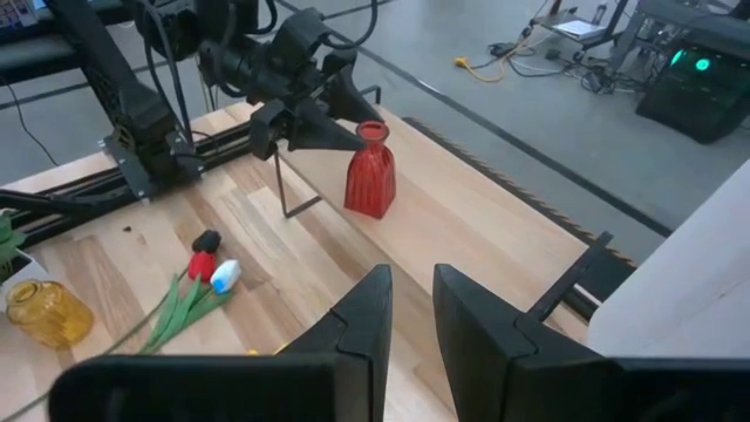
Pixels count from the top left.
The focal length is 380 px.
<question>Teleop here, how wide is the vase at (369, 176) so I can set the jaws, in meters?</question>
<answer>roughly 0.055 m</answer>
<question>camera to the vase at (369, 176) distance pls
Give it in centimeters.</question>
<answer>Somewhere near 43.6 cm.</answer>
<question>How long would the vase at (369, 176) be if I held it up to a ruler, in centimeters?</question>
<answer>Best guess, 11.4 cm.</answer>
